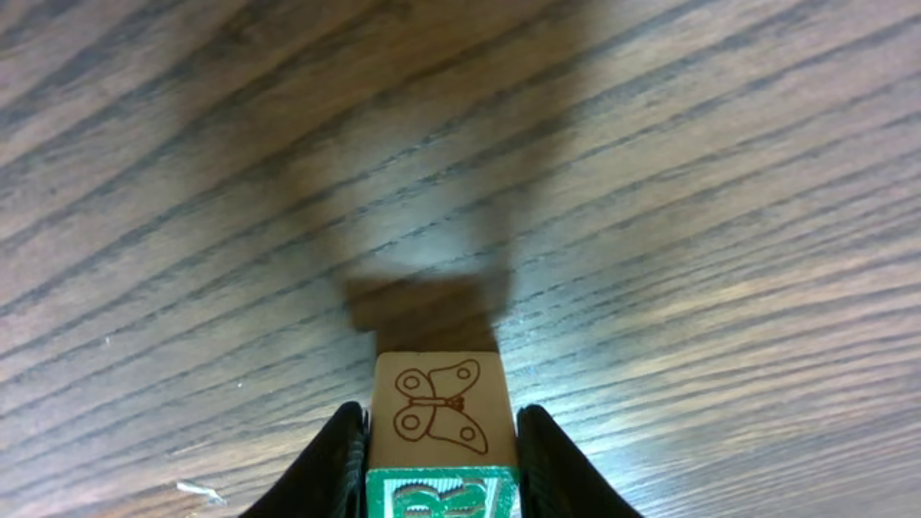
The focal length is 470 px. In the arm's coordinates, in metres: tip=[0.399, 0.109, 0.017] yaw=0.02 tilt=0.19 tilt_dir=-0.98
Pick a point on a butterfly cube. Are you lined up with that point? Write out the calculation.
Butterfly cube: pixel (442, 461)
Spot straight below the gripper: (455, 428)
Error right in the picture: about -0.003 m
Error up in the picture: about 0.003 m
Picture right, in the arm's axes = (cos(yaw), sin(yaw)) = (cos(0.02), sin(0.02)) = (1.000, 0.020)
Picture up, in the arm's axes = (-sin(yaw), cos(yaw)) = (-0.020, 1.000)
Move = error right * picture right + error up * picture up = -0.003 * (1.000, 0.020) + 0.003 * (-0.020, 1.000) = (-0.003, 0.003) m
New position = tip + move = (0.399, 0.109) + (-0.003, 0.003) = (0.396, 0.112) m
Length of the move = sqrt((-0.003)^2 + 0.003^2) = 0.004 m
Lined up (within 0.02 m)? 0.004 < 0.02, so yes
